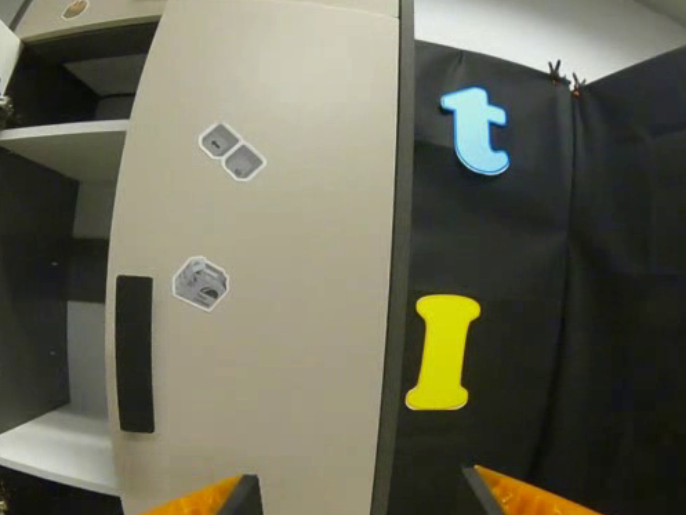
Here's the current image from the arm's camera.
Q1. closer one? the spot at pixel (665,14) / the spot at pixel (297,301)
(1) the spot at pixel (297,301)
(2) the spot at pixel (665,14)
A1. 1

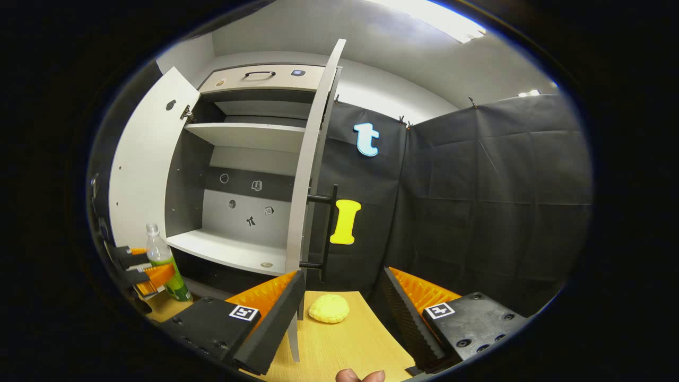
Q2. closer one? the spot at pixel (381,110) / the spot at pixel (316,178)
(1) the spot at pixel (381,110)
(2) the spot at pixel (316,178)
A2. 2

